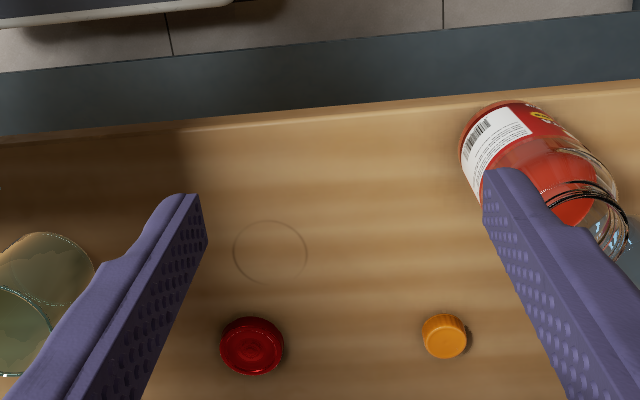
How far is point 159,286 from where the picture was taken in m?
0.130

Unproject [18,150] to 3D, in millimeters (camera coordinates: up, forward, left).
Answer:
(41, 477, 249)

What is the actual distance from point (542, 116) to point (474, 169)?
6.0 cm

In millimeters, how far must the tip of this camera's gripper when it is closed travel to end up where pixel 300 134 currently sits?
300

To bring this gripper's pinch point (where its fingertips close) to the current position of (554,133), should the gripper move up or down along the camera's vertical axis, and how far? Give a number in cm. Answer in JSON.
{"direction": "up", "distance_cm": 4.4}

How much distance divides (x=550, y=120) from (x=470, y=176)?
0.065m

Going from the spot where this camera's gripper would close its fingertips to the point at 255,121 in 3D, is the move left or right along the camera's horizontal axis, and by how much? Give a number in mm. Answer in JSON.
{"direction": "left", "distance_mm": 58}

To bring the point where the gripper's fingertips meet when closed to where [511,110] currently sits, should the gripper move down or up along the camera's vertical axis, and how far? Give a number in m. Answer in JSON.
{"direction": "up", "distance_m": 0.066}

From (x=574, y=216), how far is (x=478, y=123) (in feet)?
0.314

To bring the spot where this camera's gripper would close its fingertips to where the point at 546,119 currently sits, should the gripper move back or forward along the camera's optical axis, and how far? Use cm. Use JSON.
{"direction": "forward", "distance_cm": 22.5}

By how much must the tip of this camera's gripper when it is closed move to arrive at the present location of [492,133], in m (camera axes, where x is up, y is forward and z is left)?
(0.048, 0.228, -0.112)

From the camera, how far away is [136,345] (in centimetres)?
11.5

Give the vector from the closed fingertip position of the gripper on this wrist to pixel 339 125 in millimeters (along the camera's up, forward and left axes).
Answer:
(61, 290, -9)

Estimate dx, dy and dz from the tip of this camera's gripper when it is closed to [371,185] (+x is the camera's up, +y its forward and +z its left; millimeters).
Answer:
(14, 310, -37)

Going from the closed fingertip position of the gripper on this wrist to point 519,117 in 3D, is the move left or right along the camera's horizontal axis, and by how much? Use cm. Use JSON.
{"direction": "right", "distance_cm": 13.1}

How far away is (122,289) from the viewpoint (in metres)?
0.121

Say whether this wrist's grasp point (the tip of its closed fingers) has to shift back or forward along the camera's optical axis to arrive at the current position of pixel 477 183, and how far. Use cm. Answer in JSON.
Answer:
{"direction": "forward", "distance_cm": 21.9}

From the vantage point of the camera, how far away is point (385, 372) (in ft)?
1.838

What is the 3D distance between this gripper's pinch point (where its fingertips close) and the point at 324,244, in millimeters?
337

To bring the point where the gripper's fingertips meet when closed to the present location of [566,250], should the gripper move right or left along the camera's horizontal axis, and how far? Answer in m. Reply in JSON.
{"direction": "right", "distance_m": 0.044}
